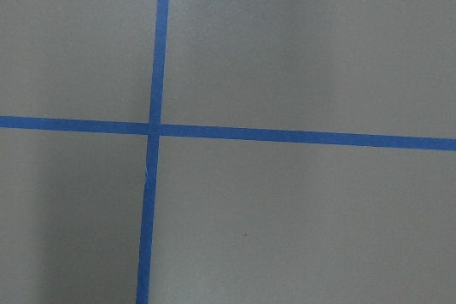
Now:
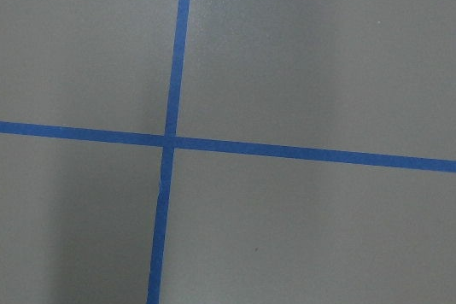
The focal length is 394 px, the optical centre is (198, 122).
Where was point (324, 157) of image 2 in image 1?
[313, 139]
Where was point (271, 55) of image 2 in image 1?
[255, 37]
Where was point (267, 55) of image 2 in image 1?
[251, 37]
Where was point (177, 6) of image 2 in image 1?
out of view
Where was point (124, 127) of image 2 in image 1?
[107, 116]
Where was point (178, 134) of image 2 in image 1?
[162, 121]
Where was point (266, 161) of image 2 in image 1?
[254, 146]
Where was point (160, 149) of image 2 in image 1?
[145, 136]
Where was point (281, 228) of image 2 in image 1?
[270, 213]
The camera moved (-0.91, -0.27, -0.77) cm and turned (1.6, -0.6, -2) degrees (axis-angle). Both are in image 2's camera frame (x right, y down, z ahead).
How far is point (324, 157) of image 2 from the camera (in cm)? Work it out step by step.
Same point in image 1: (313, 139)
Lens distortion: small
Corrected for the turn = (313, 139) rotated by (-1.6, 0.6, 2) degrees = (317, 154)
Shift in x = 317 - 324 = -7 px, too small to triangulate
Estimated depth ~ 33.9 cm
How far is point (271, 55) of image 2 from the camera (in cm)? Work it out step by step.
Same point in image 1: (255, 37)
Lens distortion: small
Corrected for the turn = (255, 37) rotated by (-1.6, 0.6, 2) degrees = (262, 50)
Shift in x = 262 - 271 = -9 px, too small to triangulate
Estimated depth ~ 35.0 cm
